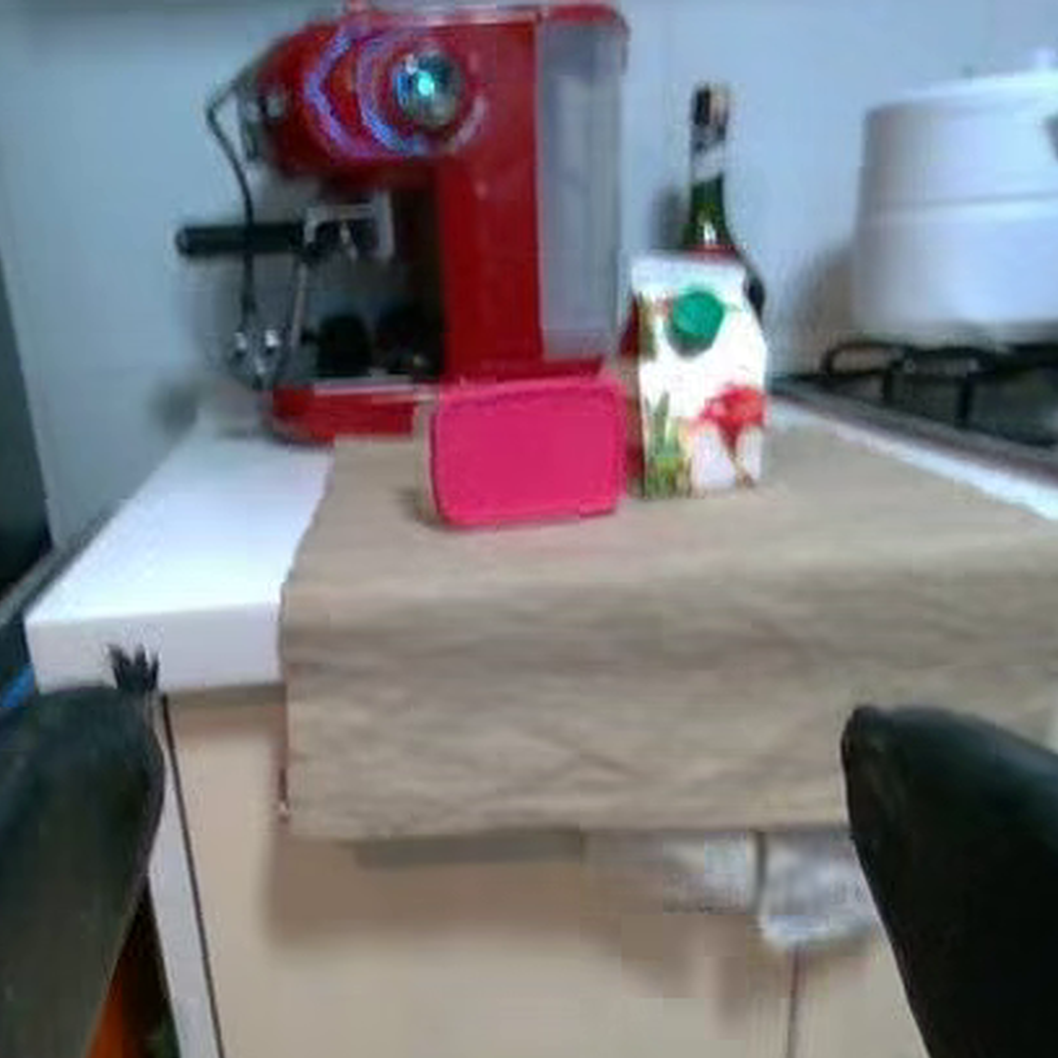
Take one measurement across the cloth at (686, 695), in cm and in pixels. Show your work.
Physical span: about 15.5 cm
Edge pixels: (682, 500), (690, 830)
Apparent span = sqrt((690 - 682)^2 + (830 - 500)^2) = 330 px
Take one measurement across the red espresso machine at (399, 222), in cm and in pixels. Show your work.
Physical span: about 30.3 cm
Edge pixels: (193, 225), (617, 220)
Apparent span = sqrt((617 - 193)^2 + (225 - 220)^2) = 424 px
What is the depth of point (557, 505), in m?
0.496
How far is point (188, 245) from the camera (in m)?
0.757
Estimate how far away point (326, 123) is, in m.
0.682
